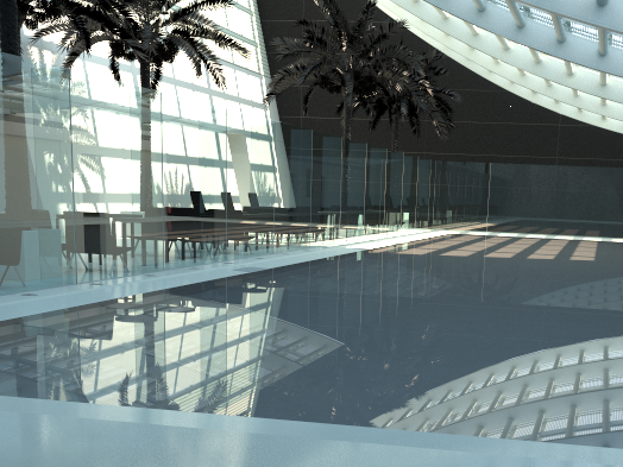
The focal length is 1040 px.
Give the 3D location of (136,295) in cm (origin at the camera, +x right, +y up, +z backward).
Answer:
(-220, -78, -1338)

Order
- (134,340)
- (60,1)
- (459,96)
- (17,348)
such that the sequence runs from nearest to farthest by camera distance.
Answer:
(17,348), (134,340), (60,1), (459,96)

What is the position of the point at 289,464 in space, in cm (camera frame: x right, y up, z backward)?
(-12, -112, -504)

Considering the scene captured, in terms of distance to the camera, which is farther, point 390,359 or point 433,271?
point 433,271

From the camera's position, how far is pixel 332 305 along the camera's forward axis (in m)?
12.9

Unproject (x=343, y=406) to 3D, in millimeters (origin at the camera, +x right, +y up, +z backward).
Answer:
(198, -1109, -6722)

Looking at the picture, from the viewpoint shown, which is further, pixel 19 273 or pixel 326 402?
pixel 19 273

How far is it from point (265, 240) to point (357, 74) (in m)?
11.8

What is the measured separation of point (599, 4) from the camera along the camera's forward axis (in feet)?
59.0

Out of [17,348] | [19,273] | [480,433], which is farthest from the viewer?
[19,273]

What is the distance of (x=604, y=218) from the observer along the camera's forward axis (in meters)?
40.8

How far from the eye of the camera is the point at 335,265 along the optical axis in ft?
66.3

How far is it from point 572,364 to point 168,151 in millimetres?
9523

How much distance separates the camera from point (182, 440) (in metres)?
5.49

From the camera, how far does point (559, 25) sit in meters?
22.0

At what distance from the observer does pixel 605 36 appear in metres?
21.3

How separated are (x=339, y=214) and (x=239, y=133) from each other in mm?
7901

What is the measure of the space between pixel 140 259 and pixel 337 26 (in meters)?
17.5

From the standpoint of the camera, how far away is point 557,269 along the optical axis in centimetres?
2165

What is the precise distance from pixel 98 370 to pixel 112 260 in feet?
24.1

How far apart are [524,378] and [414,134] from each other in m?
35.1

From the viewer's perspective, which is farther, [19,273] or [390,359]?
[19,273]

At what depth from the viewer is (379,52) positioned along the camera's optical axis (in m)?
32.8
